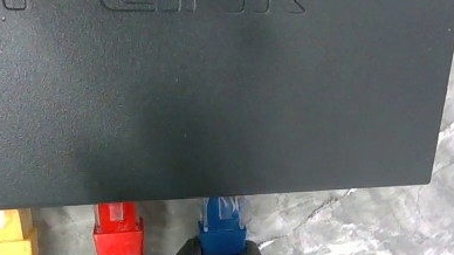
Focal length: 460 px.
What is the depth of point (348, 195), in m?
0.155
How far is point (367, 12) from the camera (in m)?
0.107
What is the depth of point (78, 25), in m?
0.096
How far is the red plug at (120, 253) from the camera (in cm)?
12.7
